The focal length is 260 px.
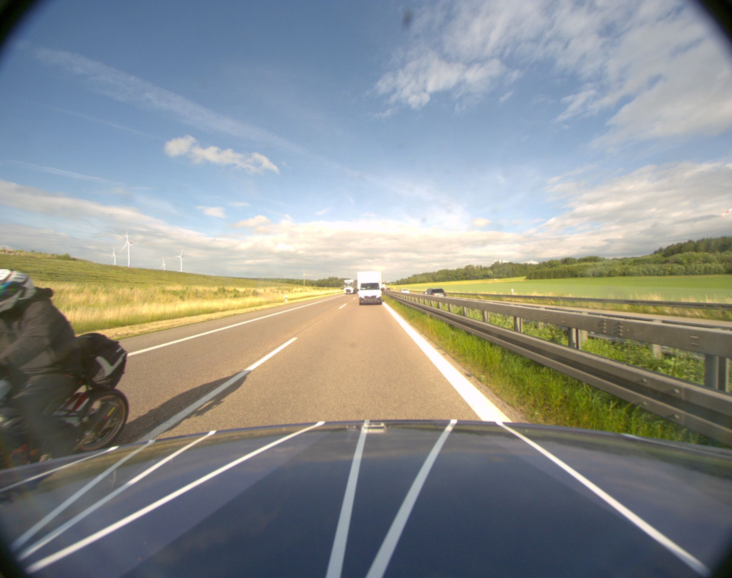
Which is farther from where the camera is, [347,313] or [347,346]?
[347,313]

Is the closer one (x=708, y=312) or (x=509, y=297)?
(x=708, y=312)

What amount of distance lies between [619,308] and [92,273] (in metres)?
69.6

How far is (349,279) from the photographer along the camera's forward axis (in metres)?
73.7

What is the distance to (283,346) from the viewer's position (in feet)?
24.8

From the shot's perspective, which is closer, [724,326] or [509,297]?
[724,326]

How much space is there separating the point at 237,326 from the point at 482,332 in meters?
11.3

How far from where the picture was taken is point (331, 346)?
24.4ft

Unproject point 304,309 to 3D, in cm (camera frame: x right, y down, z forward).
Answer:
(-529, 145, 2142)

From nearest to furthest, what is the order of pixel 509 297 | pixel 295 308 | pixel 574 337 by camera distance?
pixel 574 337
pixel 295 308
pixel 509 297

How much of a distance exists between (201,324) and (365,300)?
486 inches

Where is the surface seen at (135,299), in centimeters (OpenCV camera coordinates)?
(-2530, 81, 2800)

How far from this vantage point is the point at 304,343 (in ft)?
26.0

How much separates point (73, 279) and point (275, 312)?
38.0 m

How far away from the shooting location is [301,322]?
42.4 ft

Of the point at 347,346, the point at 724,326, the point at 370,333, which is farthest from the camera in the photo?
the point at 724,326

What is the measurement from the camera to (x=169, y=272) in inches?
3105

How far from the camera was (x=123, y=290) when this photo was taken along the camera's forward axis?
29.0 metres

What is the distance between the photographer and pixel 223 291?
48822 millimetres

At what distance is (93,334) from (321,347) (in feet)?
37.3

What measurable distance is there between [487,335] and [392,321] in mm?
7829

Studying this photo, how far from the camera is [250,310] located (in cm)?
2199

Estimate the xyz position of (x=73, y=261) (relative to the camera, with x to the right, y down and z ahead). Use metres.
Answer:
(-67.71, -6.89, 59.12)
